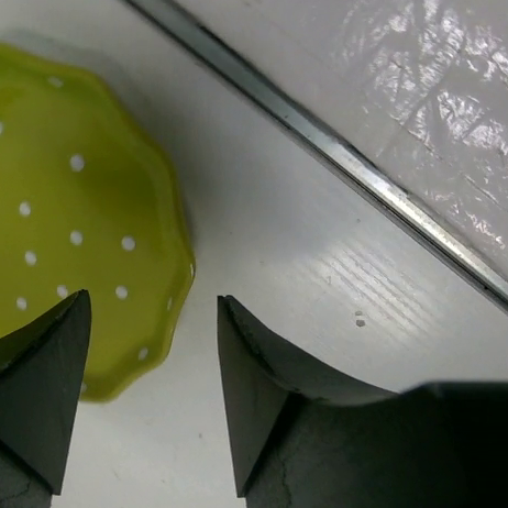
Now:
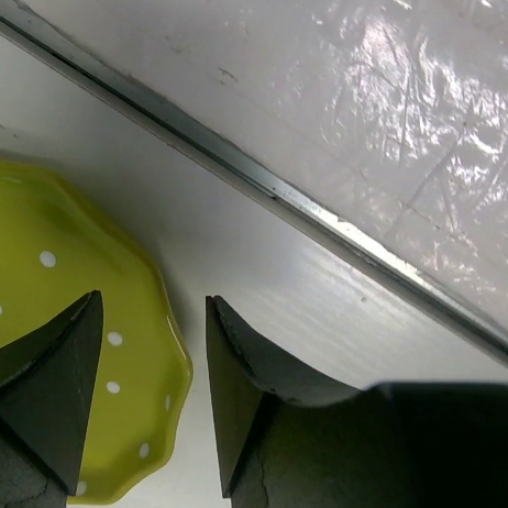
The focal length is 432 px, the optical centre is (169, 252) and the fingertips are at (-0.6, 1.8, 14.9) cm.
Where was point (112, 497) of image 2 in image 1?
[110, 394]
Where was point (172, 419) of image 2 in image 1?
[171, 317]
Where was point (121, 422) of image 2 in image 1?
[125, 327]
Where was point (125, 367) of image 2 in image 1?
[134, 274]
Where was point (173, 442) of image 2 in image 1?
[170, 340]
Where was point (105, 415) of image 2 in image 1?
[110, 320]
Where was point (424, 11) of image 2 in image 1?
out of view
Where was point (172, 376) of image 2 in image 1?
[175, 279]
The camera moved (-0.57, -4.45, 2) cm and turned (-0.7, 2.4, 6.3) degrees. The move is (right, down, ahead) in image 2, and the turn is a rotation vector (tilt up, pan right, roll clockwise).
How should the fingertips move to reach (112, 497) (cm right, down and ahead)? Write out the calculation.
Same point in image 1: (110, 394)
Lens distortion: small
Corrected for the turn = (110, 394) rotated by (0.7, -2.4, -6.3) degrees = (107, 396)
Shift in y = 396 - 497 = -101 px
Pixels from centre = 396 - 252 = 144 px
Depth = (focal length * move down - pixels from centre * move ahead) / shift = (432 * (-4.45) - 144 * 2) / (-101) = (-1922.4 - 288) / (-101) = -2210.4 / (-101) = 21.9 cm
Right of the camera ~ -2.9 cm
Down from the camera ~ 12.6 cm
Offset = (right, down, depth) - fingertips = (-2.9, 12.6, 21.9) - (-0.6, 1.8, 14.9) = (-2.3, 10.8, 7.0) cm
Between the fingers? no
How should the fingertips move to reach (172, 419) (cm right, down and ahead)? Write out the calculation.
Same point in image 1: (171, 317)
Lens distortion: small
Corrected for the turn = (171, 317) rotated by (0.7, -2.4, -6.3) degrees = (160, 312)
Shift in y = 312 - 419 = -107 px
Pixels from centre = 312 - 252 = 60 px
Depth = (focal length * move down - pixels from centre * move ahead) / shift = (432 * (-4.45) - 60 * 2) / (-107) = (-1922.4 - 120) / (-107) = -2042.4 / (-107) = 19.1 cm
Right of the camera = (x - centre x) * depth / focal length = (172 - 169) * 19.1 / 432 = 0.1 cm
Down from the camera = (y - centre y) * depth / focal length = (419 - 252) * 19.1 / 432 = 7.4 cm
Offset = (right, down, depth) - fingertips = (0.1, 7.4, 19.1) - (-0.6, 1.8, 14.9) = (0.7, 5.6, 4.2) cm
Between the fingers? no
